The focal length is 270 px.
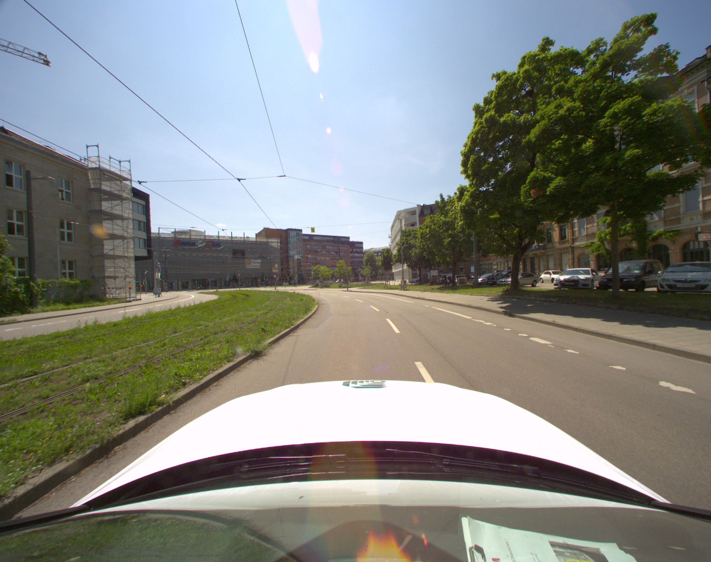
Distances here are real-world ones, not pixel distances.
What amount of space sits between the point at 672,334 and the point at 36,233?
36.1 m

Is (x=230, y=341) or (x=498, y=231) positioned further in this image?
(x=498, y=231)

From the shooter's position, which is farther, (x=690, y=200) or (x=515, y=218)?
(x=690, y=200)

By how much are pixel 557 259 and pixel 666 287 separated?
27882 mm

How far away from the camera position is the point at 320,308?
50.0 ft

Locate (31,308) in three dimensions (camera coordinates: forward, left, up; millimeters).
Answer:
(16375, 20225, -1784)

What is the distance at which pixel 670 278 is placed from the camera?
11231 millimetres

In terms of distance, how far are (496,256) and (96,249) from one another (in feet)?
112

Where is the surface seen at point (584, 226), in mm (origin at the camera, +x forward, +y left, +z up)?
(31103, -26187, 6131)

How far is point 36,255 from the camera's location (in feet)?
68.4

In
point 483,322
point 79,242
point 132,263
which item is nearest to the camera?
point 483,322

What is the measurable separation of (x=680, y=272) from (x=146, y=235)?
77.0 metres

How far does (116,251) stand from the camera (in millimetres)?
25808

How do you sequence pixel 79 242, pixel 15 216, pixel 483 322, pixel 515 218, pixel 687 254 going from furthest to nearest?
pixel 79 242
pixel 687 254
pixel 15 216
pixel 515 218
pixel 483 322

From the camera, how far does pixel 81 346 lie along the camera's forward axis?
6.06 m

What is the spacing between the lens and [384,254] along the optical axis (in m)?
40.0

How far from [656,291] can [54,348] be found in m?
19.9

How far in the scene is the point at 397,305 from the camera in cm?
1710

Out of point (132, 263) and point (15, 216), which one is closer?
point (15, 216)

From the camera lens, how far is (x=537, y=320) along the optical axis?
934cm

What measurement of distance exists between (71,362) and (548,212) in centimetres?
1812

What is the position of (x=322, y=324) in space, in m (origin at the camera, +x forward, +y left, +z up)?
(9.42, 1.34, -1.58)

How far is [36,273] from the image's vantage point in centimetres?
2080
